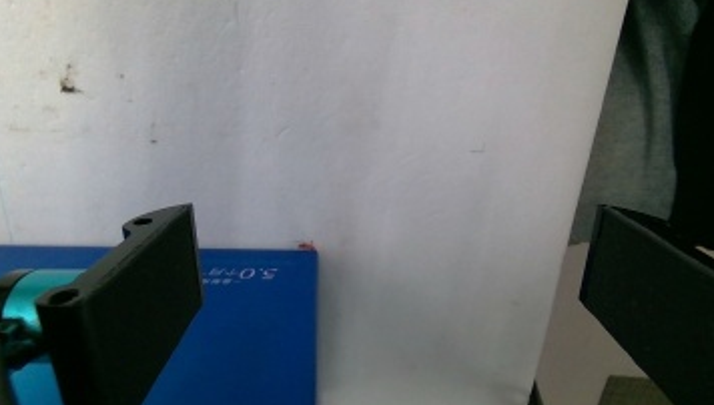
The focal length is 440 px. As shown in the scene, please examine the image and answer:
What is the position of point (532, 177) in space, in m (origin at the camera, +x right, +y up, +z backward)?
(0.092, 0.013, -0.229)

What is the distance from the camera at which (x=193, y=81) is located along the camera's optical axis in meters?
0.201

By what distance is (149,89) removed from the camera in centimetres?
20.1

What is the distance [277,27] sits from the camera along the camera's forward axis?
19.7cm

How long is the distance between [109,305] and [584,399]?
52.63 inches

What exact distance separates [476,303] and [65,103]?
235 mm

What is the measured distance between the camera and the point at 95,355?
61 millimetres

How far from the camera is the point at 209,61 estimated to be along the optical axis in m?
0.199

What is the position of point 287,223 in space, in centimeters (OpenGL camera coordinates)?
(-3.6, -1.1, -22.7)

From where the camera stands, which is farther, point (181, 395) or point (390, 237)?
point (390, 237)

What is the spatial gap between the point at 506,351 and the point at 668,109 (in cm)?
22.1

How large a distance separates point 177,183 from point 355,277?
10.5cm

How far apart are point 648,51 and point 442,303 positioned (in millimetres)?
252

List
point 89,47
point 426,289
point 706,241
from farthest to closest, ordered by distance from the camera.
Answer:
point 706,241, point 426,289, point 89,47

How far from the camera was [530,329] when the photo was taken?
0.260 metres

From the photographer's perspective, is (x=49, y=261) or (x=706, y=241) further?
(x=706, y=241)

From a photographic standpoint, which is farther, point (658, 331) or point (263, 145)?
point (263, 145)

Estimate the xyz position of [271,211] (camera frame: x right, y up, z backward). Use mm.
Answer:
(-44, -5, -224)

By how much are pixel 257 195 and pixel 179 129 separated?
4.8cm

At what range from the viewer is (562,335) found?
1.052m

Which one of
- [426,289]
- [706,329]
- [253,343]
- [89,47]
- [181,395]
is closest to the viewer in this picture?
[706,329]

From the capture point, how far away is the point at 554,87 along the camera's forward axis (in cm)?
21.5

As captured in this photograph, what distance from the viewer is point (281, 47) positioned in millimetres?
200
